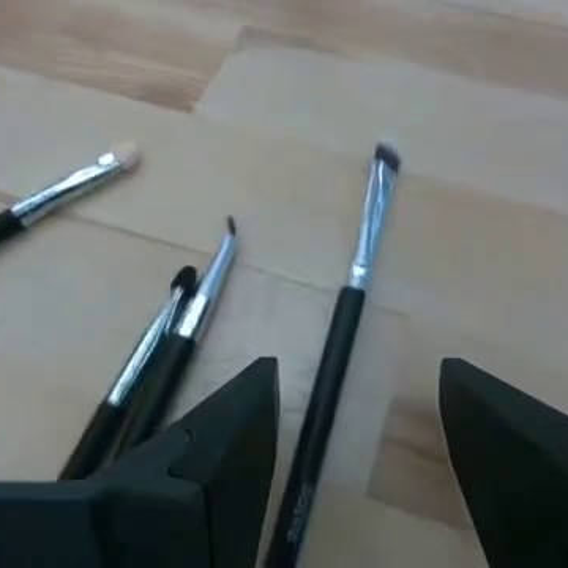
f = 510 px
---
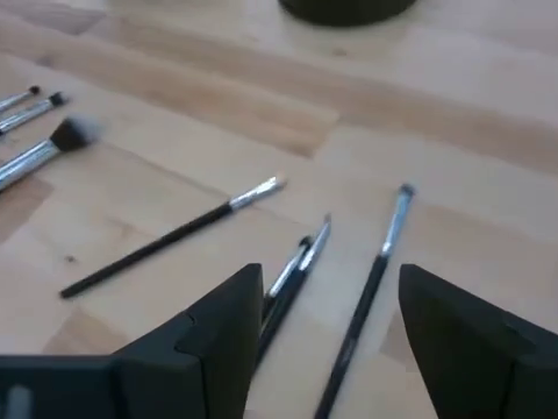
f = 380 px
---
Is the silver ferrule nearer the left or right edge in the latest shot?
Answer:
left
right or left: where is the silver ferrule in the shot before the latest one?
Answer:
right
